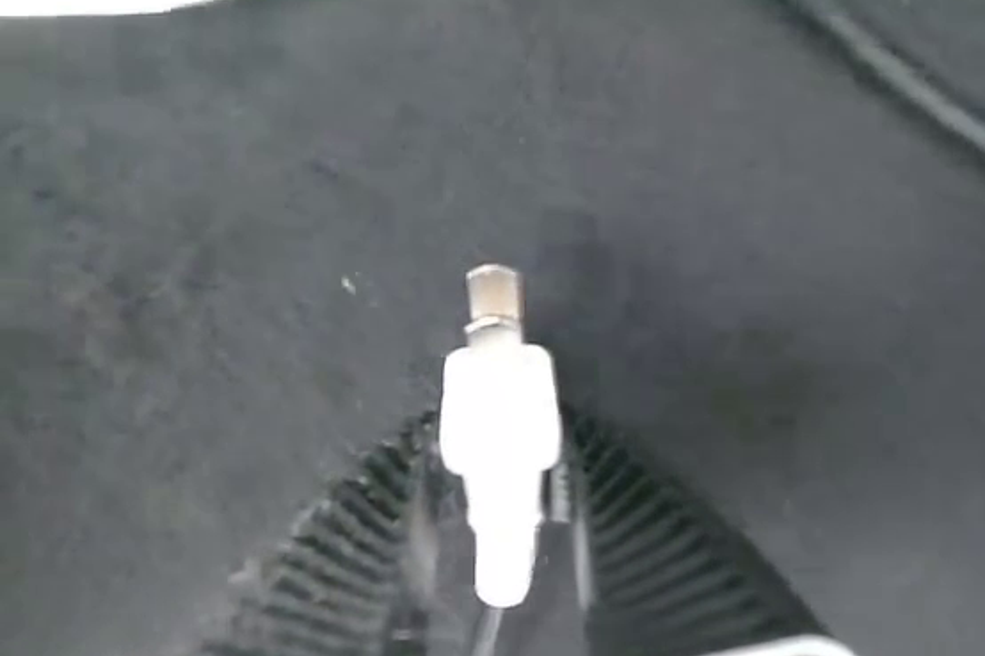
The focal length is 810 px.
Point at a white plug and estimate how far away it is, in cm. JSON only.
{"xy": [500, 418], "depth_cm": 11.4}
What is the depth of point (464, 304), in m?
0.126
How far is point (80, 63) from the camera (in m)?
0.112
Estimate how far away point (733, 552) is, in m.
0.095
